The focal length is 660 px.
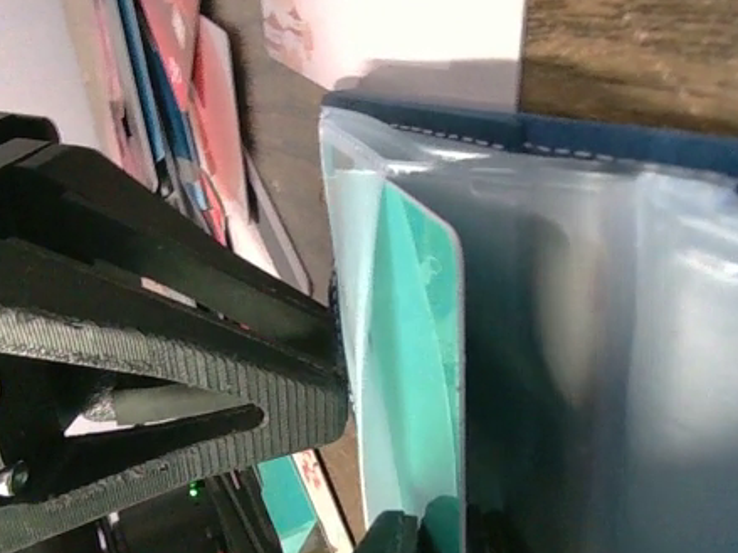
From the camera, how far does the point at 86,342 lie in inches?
4.54

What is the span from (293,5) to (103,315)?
0.220ft

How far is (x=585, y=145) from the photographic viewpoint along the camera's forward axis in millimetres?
67

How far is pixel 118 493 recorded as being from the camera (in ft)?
0.45

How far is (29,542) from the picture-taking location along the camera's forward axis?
0.14 metres

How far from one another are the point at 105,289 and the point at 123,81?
215 millimetres

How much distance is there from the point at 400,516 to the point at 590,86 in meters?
0.06

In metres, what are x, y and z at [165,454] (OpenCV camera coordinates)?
(-0.040, 0.036, 0.133)

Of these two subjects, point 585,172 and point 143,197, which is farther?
point 143,197

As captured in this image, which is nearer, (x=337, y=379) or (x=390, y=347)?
(x=390, y=347)

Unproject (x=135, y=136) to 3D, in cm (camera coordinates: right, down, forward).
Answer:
(-10.2, -6.1, 30.3)

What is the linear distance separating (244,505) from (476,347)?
36.6cm

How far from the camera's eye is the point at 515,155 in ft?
0.23

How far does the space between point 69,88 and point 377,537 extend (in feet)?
2.10

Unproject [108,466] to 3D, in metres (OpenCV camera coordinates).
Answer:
(-0.053, 0.039, 0.136)

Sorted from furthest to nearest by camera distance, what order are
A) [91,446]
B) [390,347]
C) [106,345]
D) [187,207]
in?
[187,207] → [91,446] → [106,345] → [390,347]

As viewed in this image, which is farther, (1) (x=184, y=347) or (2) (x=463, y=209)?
(1) (x=184, y=347)

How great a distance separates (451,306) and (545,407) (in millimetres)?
21

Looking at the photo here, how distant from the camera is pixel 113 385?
0.16 meters

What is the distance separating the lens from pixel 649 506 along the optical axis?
62 millimetres

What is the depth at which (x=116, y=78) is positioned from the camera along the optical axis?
325mm

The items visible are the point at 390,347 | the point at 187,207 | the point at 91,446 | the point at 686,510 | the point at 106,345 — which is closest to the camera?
the point at 686,510

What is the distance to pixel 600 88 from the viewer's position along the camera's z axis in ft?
0.21
